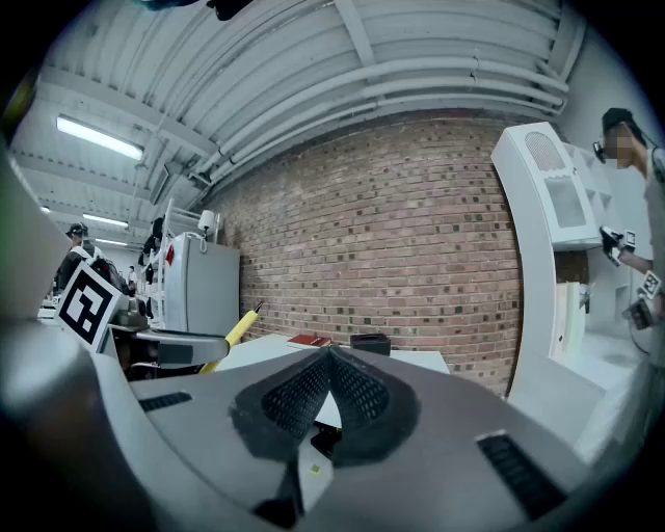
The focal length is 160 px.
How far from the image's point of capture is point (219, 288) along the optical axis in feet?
3.738

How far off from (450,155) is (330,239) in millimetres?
1050

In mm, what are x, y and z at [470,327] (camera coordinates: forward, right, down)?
(679, 766, 339)

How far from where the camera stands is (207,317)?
1014 mm

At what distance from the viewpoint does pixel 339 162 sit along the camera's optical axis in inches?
44.37

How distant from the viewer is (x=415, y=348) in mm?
786

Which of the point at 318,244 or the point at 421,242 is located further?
the point at 318,244

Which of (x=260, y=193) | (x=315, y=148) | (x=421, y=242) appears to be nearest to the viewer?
(x=421, y=242)

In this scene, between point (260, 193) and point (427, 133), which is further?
point (260, 193)

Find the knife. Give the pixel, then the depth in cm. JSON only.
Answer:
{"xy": [237, 331], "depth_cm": 17.5}

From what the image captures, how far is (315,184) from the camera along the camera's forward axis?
3.893 ft

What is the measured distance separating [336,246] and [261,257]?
710 mm

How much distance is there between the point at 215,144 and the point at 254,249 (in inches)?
50.60

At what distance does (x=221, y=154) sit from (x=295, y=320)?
1859 millimetres

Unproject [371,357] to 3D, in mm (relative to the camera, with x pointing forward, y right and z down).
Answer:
(93, 25, 59)

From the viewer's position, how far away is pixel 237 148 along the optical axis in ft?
4.368

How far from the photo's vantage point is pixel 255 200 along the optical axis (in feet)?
4.834

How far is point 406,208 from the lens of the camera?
897 millimetres
